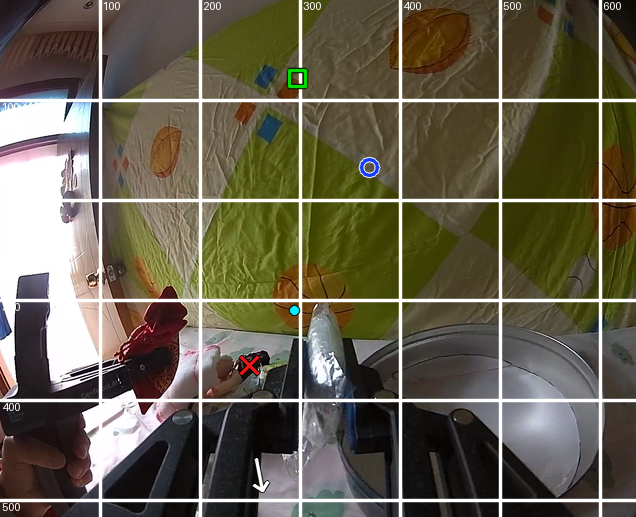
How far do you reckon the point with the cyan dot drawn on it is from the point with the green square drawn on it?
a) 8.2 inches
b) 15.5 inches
b)
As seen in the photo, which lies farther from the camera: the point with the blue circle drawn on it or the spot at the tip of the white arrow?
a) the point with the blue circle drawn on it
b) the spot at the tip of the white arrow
a)
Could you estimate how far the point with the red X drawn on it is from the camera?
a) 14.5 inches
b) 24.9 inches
a)
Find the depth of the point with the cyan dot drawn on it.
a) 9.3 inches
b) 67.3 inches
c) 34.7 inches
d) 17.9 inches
d)
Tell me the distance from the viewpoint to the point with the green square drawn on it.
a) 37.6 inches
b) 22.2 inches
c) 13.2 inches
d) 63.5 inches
c)
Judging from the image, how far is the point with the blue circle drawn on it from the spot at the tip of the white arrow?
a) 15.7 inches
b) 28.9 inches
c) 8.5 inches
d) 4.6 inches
a)
